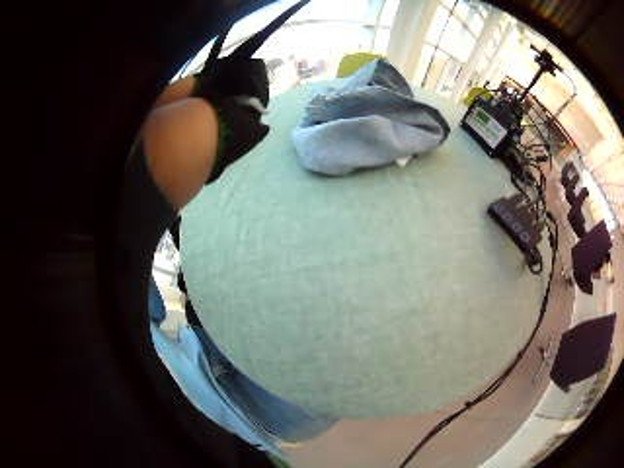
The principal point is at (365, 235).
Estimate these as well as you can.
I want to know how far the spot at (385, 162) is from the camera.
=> about 19.2 centimeters
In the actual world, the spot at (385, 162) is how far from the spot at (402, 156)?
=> about 2.7 centimeters
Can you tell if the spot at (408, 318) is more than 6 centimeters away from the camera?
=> yes
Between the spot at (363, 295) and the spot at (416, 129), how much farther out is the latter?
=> about 4.0 centimeters
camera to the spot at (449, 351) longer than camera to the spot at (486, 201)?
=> no
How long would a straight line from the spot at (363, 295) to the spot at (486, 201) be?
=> about 23.6 centimeters
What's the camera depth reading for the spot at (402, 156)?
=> about 19.4 centimeters
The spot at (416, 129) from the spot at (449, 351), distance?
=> about 27.9 centimeters
